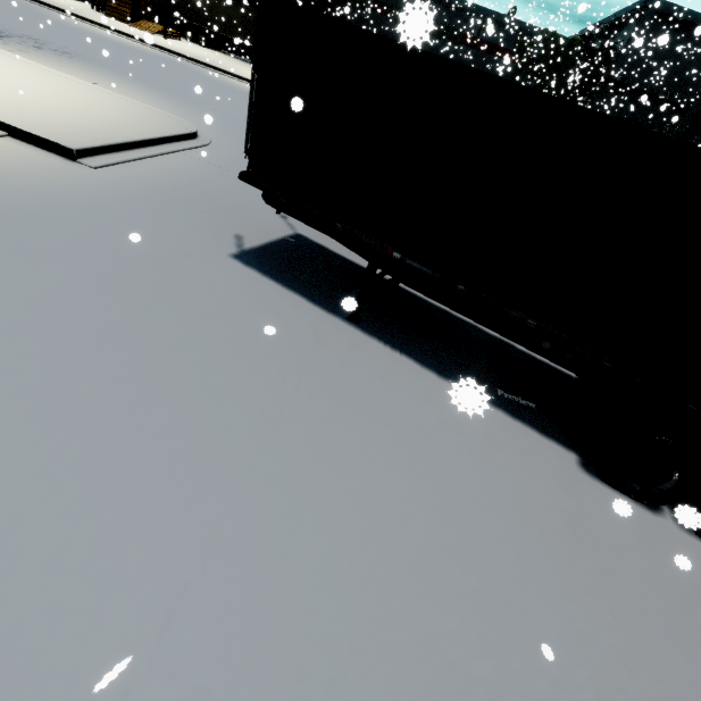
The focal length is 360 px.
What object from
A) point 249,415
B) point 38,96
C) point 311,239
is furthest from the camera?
point 38,96

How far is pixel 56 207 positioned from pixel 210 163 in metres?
5.00

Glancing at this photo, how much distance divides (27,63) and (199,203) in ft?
33.0

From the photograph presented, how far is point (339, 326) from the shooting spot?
19.5ft

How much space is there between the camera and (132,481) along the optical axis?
3.21m

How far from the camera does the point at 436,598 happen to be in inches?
125

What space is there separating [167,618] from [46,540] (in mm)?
1109

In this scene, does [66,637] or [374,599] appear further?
[374,599]

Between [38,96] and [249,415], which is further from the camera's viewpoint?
[38,96]

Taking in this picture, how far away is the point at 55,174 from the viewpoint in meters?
7.15

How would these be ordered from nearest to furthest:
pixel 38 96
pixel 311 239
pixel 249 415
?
pixel 249 415 → pixel 311 239 → pixel 38 96

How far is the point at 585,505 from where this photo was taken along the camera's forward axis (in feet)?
14.8

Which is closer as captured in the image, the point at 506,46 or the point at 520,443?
the point at 520,443

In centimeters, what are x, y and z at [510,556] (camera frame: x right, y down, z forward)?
(163, 210, 369)

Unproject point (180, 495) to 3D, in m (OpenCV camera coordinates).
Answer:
(-1.53, 1.30, 3.23)

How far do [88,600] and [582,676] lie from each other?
3955mm

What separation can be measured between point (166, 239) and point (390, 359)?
4517mm

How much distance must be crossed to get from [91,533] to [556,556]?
4401mm

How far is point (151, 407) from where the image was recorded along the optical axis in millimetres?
3825

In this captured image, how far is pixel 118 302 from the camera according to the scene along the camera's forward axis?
4884mm

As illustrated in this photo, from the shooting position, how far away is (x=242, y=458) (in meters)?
3.68

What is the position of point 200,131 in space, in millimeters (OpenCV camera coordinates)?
(-5012, -7317, 12177)

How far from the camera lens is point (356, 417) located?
179 inches
